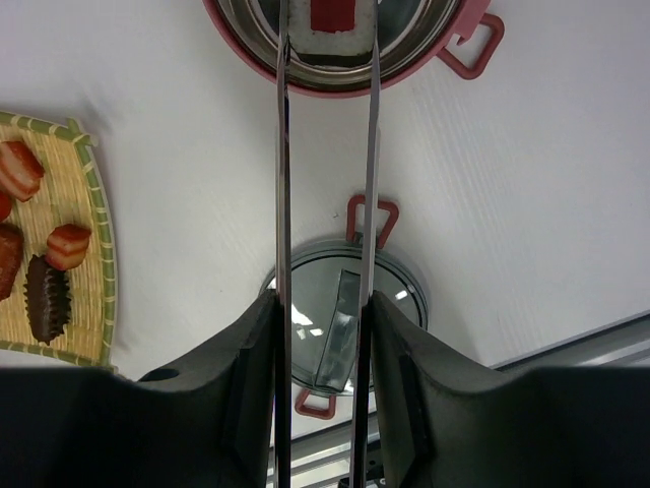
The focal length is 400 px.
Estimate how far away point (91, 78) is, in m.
0.275
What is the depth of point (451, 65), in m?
0.259
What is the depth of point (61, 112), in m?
0.284
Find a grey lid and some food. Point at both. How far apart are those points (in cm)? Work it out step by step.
Grey lid: at (326, 271), depth ≈ 30.9 cm
Food: at (68, 243), depth ≈ 29.4 cm
Offset across the image ≈ 19.4 cm
Depth offset = 30.9 - 29.4 = 1.5 cm
Total distance = √(offset across the image² + depth offset²) = √(19.4² + 1.5²) = 19.5 cm
